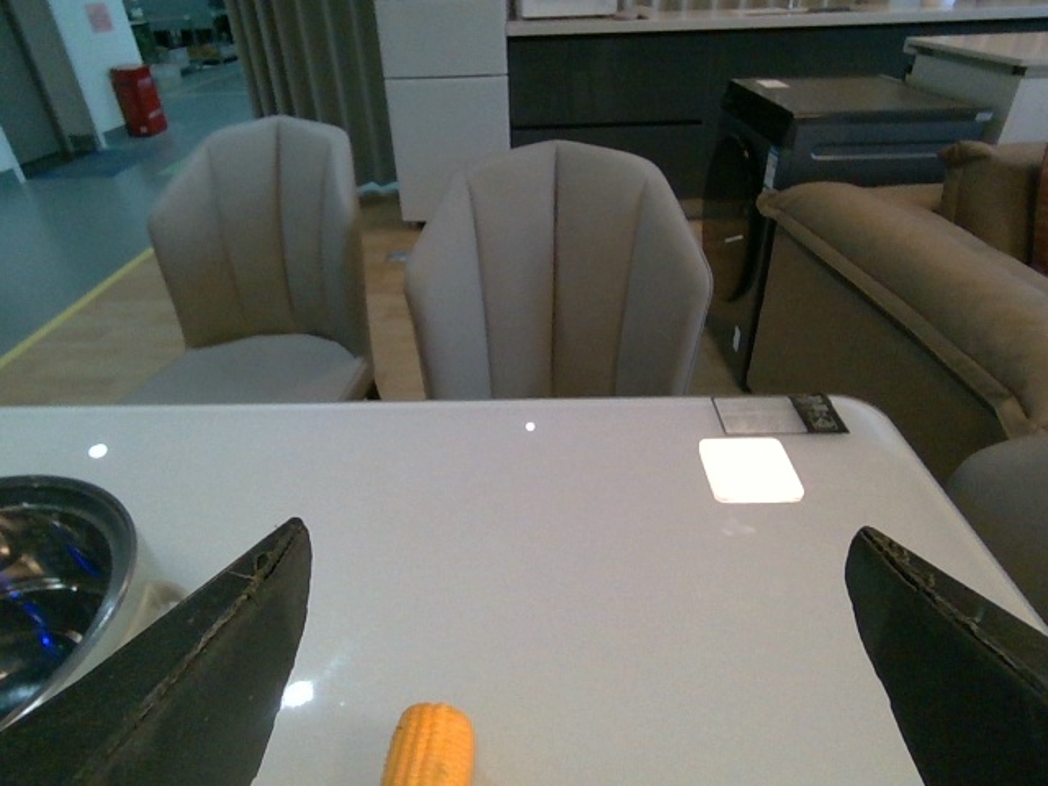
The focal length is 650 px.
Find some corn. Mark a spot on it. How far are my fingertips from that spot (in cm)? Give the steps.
Where the fingertips would meet: pixel (575, 547), depth ≈ 10.0 cm
Corn: pixel (429, 745), depth ≈ 36.9 cm
Forward = object depth - fingertip depth = 36.9 - 10.0 = 26.9 cm
Right of the fingertips ≈ -6.2 cm
Down from the fingertips ≈ 17.4 cm
Distance = sqrt(forward^2 + right^2 + down^2) = sqrt(26.9^2 + (-6.2)^2 + 17.4^2) = 32.6 cm
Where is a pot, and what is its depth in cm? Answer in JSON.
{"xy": [49, 565], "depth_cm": 44.8}
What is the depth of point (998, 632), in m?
0.075
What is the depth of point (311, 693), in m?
0.461
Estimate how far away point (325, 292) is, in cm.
142.3
